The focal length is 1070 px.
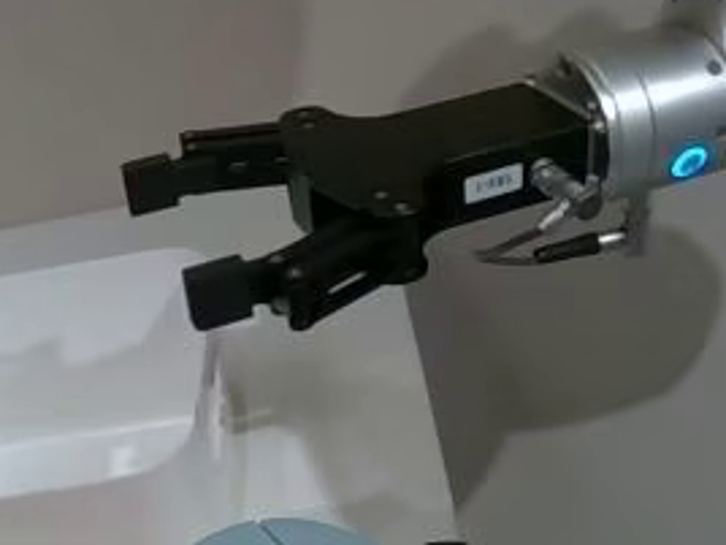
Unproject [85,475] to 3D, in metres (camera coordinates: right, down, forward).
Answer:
(-0.166, 0.121, 0.624)

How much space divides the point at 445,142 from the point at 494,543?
0.914m

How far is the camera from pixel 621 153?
36.1 cm

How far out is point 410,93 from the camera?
917 millimetres

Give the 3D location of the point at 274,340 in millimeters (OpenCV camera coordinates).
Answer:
(-60, 45, 720)

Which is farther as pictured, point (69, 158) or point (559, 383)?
point (559, 383)

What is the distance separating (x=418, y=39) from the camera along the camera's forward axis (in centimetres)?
89.4

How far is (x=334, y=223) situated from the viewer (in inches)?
12.66

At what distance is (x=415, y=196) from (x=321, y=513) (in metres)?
0.292

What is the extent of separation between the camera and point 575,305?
1.053 m

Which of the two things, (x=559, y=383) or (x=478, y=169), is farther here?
(x=559, y=383)

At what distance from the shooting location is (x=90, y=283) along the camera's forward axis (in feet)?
1.999

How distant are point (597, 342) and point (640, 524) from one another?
252 mm

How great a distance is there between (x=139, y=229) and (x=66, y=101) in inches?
4.88

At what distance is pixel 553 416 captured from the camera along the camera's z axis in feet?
3.669

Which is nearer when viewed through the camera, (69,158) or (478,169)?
(478,169)

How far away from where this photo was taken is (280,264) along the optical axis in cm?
30.5

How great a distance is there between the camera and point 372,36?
0.888m

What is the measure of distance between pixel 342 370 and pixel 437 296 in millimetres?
364

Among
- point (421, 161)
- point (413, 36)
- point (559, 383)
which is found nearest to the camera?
point (421, 161)

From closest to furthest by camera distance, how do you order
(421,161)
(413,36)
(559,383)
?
(421,161) < (413,36) < (559,383)

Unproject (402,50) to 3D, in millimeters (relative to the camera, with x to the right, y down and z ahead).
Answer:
(31, -185, 896)

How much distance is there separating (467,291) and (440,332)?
5.0cm
